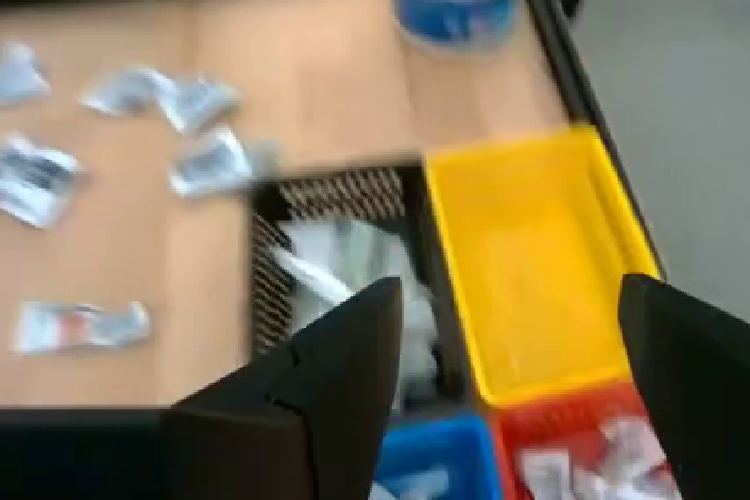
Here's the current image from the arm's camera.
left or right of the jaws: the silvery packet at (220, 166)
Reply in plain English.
Pretty sure it's left.
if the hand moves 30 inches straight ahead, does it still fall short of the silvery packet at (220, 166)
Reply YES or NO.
NO.
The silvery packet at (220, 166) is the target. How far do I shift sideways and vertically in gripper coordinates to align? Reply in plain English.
It's 7.3 inches left and 2.4 inches down.
